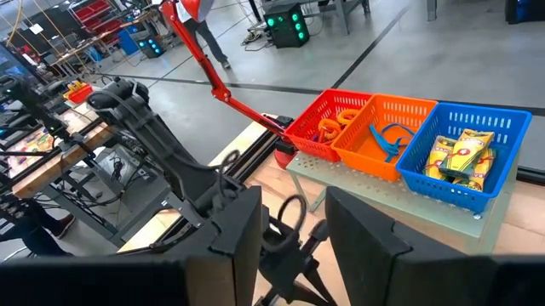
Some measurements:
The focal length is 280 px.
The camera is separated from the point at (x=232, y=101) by 743 mm.
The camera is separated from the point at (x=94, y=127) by 1735 mm.
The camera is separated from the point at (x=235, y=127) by 2756 mm.
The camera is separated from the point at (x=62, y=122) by 1628 mm.
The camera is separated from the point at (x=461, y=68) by 2146 mm.
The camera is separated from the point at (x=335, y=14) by 4128 mm.
